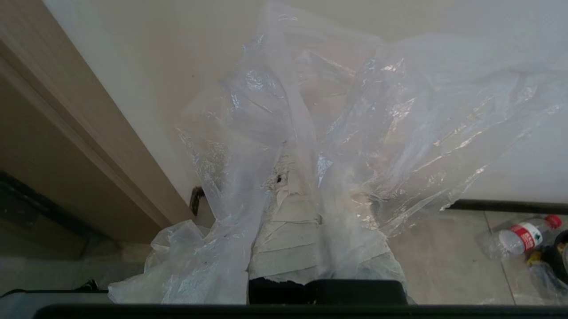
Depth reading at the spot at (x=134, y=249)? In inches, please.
approx. 29.8 in

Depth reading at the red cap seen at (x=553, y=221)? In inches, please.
approx. 29.9 in

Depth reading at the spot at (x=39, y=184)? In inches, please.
approx. 19.2 in

